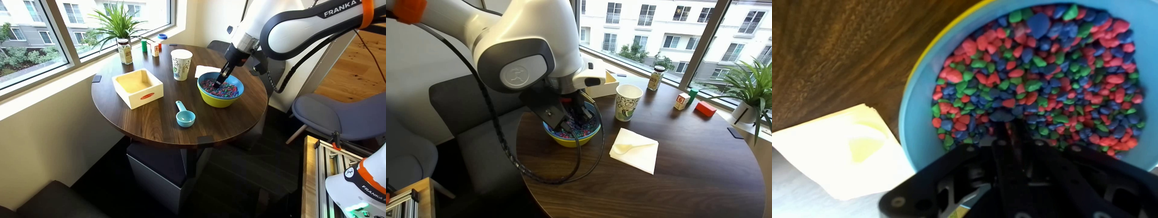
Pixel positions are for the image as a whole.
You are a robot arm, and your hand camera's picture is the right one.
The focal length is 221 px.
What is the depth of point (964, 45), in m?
0.121
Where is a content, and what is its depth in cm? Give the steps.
Location: (1037, 82)
Edge pixels: (939, 73), (1138, 83)
Apparent span = √((1138 - 939)² + (83 - 73)²) = 199 px
Real span ≈ 13.3 cm
Depth = focal length × real span / apparent span = 221 × 13.3 / 199 = 14.8 cm
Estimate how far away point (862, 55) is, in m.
0.177
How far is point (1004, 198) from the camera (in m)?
0.076
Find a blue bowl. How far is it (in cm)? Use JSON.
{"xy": [920, 121], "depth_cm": 14.5}
